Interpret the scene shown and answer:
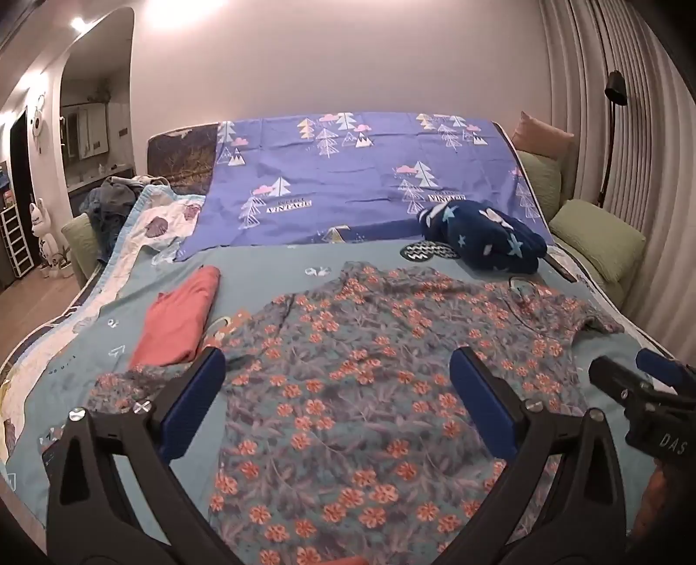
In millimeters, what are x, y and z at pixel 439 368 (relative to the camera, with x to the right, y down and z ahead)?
(112, 101, 262)

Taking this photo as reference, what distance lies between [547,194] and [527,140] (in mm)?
320

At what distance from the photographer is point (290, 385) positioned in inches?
10.82

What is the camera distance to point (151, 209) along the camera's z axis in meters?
0.948

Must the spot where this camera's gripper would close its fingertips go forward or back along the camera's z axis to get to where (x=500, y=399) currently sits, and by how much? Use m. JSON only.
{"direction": "back", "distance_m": 0.063}

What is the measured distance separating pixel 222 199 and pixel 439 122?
1089 millimetres

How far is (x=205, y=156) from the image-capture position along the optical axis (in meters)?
1.127

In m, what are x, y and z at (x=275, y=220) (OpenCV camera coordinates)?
(-0.212, -0.191, 0.906)

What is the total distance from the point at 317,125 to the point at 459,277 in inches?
42.27

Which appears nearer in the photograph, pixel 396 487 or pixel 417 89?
pixel 396 487

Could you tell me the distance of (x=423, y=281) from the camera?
1.348 ft

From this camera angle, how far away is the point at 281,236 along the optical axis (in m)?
0.833

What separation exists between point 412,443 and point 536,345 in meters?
0.202

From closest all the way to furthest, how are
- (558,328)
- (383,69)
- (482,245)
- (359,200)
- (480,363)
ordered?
1. (480,363)
2. (558,328)
3. (482,245)
4. (359,200)
5. (383,69)

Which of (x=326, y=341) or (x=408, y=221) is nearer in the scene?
(x=326, y=341)

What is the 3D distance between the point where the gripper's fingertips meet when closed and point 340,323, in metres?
0.233

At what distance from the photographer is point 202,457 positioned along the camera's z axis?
21.7 cm

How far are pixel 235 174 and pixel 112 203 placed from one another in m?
0.605

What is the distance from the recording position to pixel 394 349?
0.301 metres

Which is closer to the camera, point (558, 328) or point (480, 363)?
point (480, 363)

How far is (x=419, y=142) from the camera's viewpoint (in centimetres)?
105.1

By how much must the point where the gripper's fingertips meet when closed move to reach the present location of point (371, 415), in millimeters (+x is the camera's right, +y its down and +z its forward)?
(33, 97, 94)

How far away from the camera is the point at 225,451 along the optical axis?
8.31 inches

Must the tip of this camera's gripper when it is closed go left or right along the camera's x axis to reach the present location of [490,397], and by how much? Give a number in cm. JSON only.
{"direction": "right", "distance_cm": 5.2}

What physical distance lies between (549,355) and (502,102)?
1562mm

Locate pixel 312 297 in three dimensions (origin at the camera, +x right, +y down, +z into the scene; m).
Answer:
(-0.037, 0.036, 0.419)

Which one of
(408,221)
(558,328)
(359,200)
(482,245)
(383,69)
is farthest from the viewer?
(383,69)
